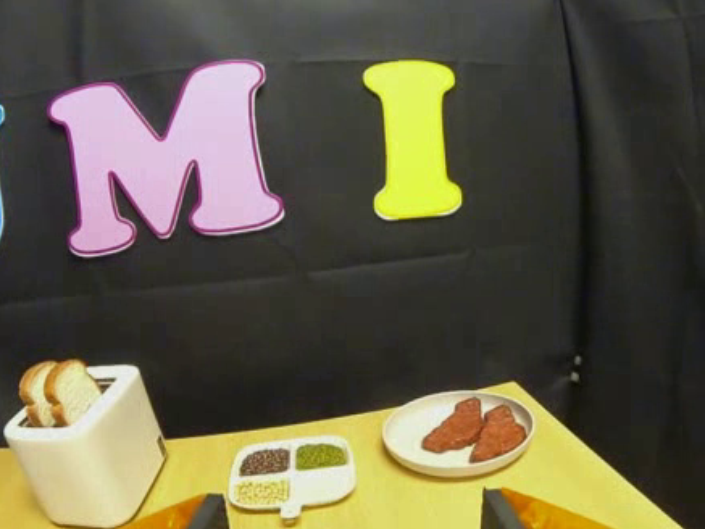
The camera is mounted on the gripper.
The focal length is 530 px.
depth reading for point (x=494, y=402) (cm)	69.2
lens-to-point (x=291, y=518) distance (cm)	50.9
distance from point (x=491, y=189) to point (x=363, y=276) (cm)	30.1
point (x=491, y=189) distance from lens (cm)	93.1
